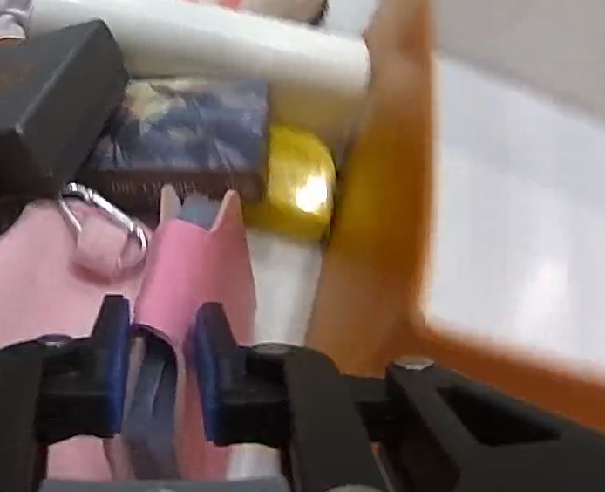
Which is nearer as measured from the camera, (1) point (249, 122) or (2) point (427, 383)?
(2) point (427, 383)

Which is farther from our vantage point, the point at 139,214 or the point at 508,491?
the point at 139,214

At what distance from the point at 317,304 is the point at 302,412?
21.2cm

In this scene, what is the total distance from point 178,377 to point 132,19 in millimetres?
225

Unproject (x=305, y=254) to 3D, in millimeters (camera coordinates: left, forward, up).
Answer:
(-2, 319, -4)

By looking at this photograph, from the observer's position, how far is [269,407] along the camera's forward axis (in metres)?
0.10

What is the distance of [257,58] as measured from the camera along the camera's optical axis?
302 mm

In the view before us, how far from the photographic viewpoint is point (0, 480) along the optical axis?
0.195 ft

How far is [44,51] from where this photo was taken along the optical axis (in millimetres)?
265

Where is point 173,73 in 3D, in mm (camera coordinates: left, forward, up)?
(63, 307, 85)

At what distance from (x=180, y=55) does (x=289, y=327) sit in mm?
141

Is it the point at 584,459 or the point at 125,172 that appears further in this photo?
the point at 125,172

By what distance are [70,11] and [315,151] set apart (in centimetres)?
14.1

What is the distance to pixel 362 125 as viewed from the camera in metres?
0.31

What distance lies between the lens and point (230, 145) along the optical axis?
0.28 metres

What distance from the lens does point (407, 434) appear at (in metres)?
0.09

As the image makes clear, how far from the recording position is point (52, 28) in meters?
0.29
